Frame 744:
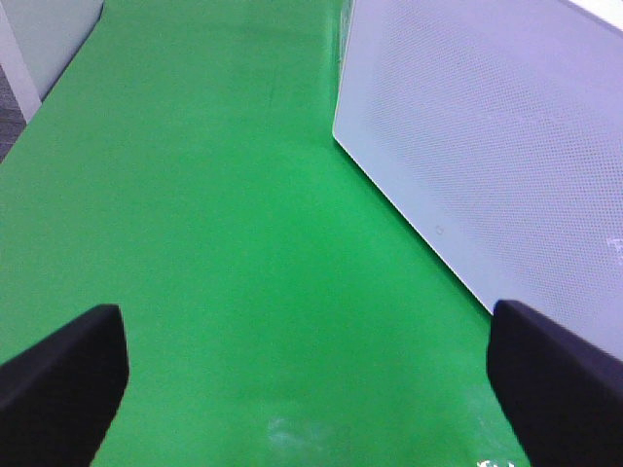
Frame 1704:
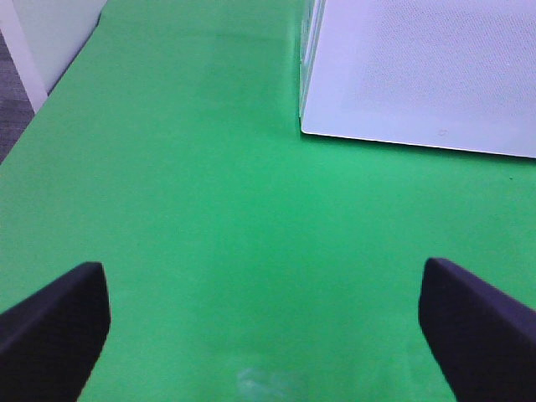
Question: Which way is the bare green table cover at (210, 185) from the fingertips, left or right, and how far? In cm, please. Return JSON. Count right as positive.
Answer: {"right_cm": -6}

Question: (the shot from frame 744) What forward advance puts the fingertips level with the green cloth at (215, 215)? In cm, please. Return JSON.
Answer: {"result_cm": 34}

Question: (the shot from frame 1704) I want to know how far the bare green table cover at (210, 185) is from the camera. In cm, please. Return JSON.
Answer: {"result_cm": 49}

